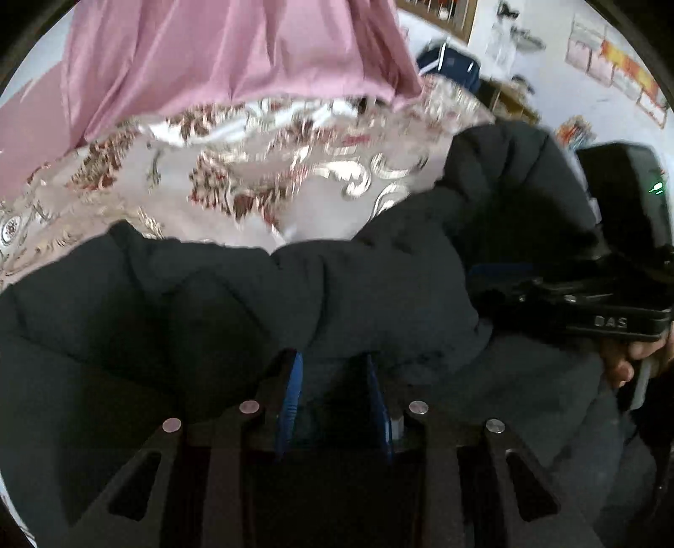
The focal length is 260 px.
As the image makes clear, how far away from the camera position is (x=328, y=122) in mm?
477

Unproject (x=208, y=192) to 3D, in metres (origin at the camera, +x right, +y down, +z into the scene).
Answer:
(-0.125, -0.100, 0.226)

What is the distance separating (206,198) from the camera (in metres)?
0.225

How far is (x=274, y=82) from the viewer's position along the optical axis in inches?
22.53

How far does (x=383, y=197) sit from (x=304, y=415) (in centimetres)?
19.1

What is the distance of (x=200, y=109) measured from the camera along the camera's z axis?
38.5cm

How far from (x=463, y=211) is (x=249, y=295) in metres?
0.152

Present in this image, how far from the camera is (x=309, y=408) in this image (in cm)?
10.9

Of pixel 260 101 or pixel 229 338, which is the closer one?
pixel 229 338

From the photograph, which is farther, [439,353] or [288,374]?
[439,353]

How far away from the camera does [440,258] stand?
0.129 meters

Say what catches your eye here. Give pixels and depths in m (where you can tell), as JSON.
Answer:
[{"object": "dark blue bag", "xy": [450, 68]}, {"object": "pink curtain", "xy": [235, 55]}, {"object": "large black padded jacket", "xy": [235, 303], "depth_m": 0.109}, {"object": "floral satin cover", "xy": [269, 177], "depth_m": 0.256}]

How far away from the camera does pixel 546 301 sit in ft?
0.353

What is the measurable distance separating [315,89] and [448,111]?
465 millimetres

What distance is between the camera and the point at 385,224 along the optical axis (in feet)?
0.506

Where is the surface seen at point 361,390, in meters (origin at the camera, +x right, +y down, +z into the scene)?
(0.013, 0.044, 0.112)

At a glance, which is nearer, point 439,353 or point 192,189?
point 439,353

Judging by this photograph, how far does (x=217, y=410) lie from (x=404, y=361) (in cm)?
8.6
